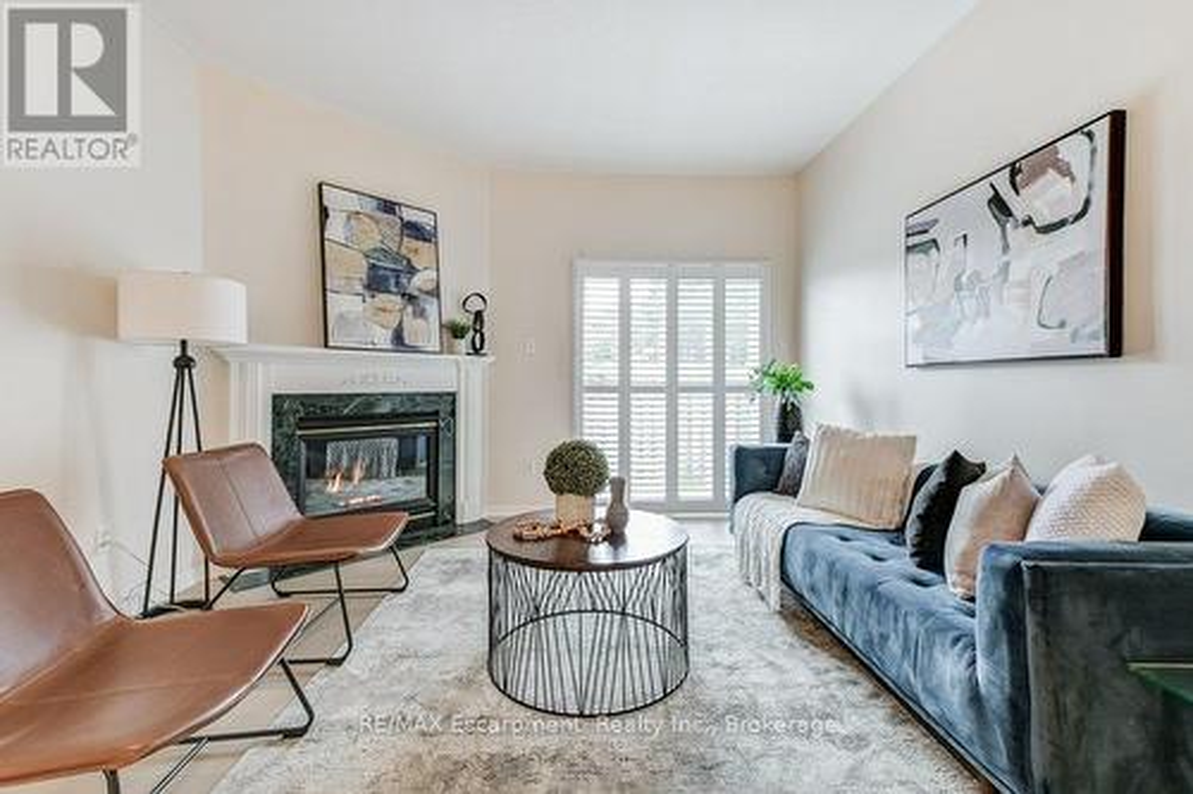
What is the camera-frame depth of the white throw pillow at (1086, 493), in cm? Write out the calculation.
Edges: (1035, 509), (1146, 509)
Physical size parallel to the image plane ≈ 30.3 cm
Size in pixels = 1146 - 1035 = 111 px
Focal length ≈ 580 px
Depth = focal length × physical size / size in pixels = 580 × 30.3 / 111 = 158.3 cm
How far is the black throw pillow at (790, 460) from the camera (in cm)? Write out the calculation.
Edges: (801, 432), (786, 495)
Physical size parallel to the image plane ≈ 37.0 cm
Size in pixels = √((801 - 786)² + (495 - 432)²) = 65 px
Depth = focal length × physical size / size in pixels = 580 × 37.0 / 65 = 330.2 cm
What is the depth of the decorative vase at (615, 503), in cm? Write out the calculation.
Edges: (621, 476), (613, 537)
Physical size parallel to the image plane ≈ 24.9 cm
Size in pixels = √((621 - 613)² + (537 - 476)²) = 62 px
Depth = focal length × physical size / size in pixels = 580 × 24.9 / 62 = 232.9 cm
